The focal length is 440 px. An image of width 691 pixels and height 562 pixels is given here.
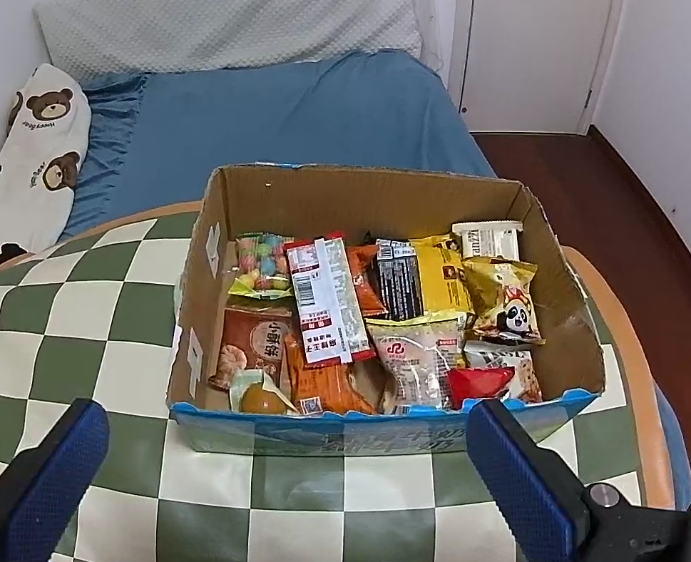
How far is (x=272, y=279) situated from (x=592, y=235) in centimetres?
166.9

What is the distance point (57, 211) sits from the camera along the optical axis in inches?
38.37

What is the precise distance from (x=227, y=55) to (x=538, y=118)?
154.6 cm

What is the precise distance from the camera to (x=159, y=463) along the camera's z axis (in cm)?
32.9

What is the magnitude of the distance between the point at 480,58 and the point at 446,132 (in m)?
0.80

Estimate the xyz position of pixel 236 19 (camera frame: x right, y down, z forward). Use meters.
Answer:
(-0.365, -0.947, 1.346)

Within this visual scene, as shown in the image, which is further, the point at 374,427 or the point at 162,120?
the point at 162,120

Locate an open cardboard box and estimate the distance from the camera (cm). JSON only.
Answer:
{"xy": [560, 282], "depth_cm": 37.9}

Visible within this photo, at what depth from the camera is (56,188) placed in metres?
1.00

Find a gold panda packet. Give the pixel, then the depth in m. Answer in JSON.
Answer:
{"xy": [507, 303], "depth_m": 0.379}

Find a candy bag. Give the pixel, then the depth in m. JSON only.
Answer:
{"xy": [261, 264], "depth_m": 0.427}

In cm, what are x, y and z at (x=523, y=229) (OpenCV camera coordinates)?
(19.2, -5.3, 43.9)

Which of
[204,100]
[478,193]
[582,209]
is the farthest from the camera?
[582,209]

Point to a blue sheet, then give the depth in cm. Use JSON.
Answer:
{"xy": [282, 118], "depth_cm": 125.4}

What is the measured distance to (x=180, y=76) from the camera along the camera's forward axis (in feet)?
4.64

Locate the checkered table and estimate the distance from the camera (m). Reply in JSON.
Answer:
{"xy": [54, 360], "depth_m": 0.361}

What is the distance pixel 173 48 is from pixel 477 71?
129.2cm

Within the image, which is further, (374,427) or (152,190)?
(152,190)

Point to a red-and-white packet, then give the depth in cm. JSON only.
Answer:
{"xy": [329, 303], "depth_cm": 39.2}

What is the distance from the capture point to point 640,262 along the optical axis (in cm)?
156.5

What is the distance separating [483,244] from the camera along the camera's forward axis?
447 millimetres

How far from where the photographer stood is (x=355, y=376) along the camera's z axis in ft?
1.29

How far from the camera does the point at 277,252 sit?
1.430 ft
